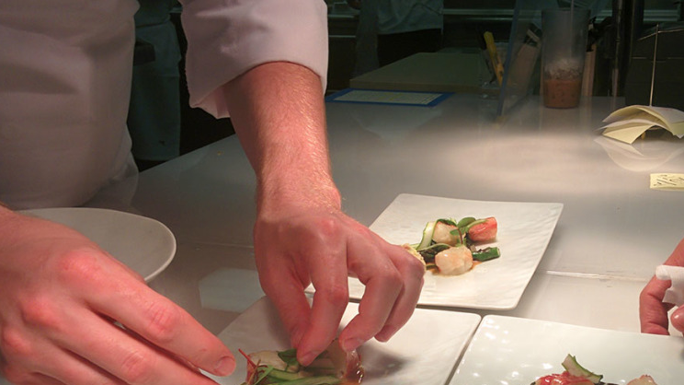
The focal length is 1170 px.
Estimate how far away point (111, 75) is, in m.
1.201
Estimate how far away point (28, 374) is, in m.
0.769
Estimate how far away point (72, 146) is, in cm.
118.4
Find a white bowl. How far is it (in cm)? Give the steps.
Pixel: (119, 235)
Endpoints: (20, 210), (173, 255)
Size in the image = sqrt((173 - 20)^2 + (255 - 210)^2) = 159 px
Physical size: about 13.5 cm
Distance = focal length * physical size / size in the image = 1170 * 13.5 / 159 = 99.3 cm
